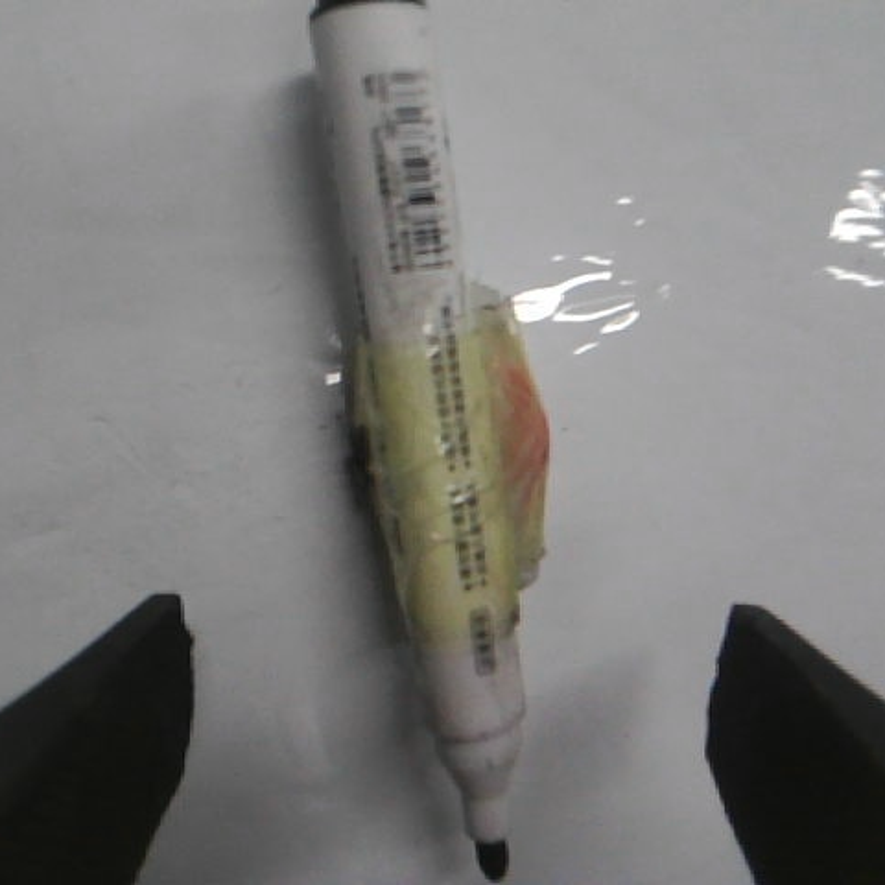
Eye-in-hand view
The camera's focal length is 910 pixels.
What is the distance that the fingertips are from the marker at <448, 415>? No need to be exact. 3 cm.
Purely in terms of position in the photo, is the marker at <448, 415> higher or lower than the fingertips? Higher.
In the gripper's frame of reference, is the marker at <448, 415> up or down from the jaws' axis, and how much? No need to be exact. 3 cm up.
